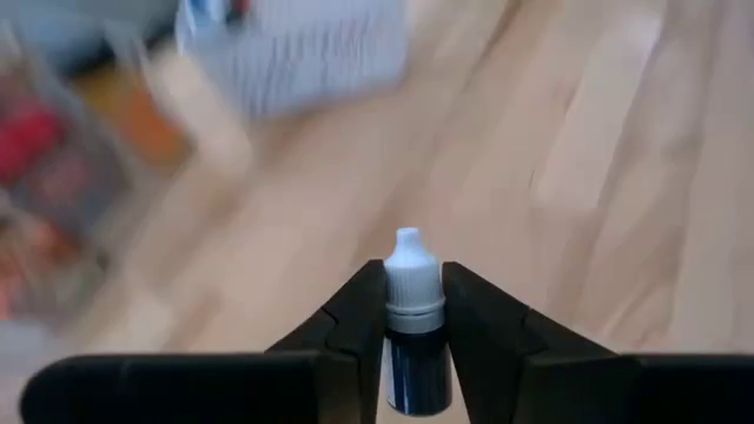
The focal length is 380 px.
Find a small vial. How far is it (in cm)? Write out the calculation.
Pixel: (415, 353)
Opposite edges: (387, 324), (443, 320)
Size in pixels = √((443 − 387)² + (324 − 320)²) = 56 px
Actual size ≈ 1.3 cm
Depth = focal length × actual size ÷ size in pixels = 380 × 1.3 ÷ 56 = 8.8 cm
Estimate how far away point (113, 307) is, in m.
0.257
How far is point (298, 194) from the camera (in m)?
0.287
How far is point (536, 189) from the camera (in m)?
0.261
